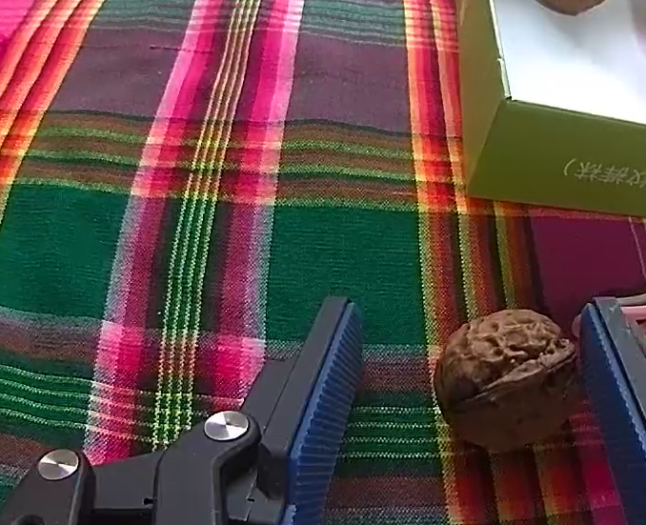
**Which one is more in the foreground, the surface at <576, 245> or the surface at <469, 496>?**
the surface at <469, 496>

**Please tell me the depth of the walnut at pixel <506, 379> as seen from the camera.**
11.0 centimeters

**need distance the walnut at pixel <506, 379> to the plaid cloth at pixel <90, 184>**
11.4 centimeters

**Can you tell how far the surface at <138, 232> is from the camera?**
14.4 centimeters

